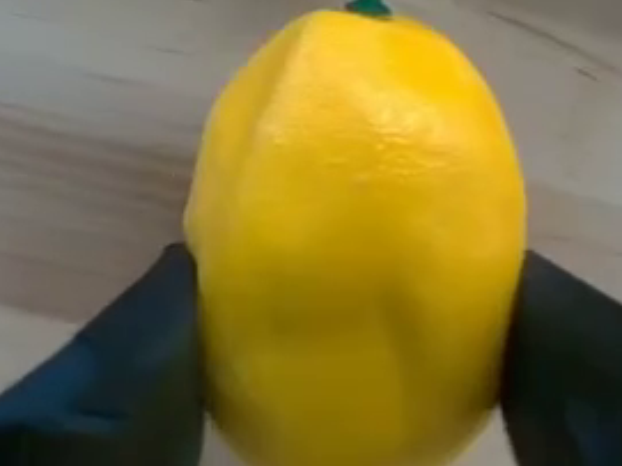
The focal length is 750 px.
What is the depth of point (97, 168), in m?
0.131
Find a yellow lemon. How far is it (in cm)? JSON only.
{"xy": [354, 246], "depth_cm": 8.5}
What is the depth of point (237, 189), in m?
0.089
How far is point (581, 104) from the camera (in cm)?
13.5
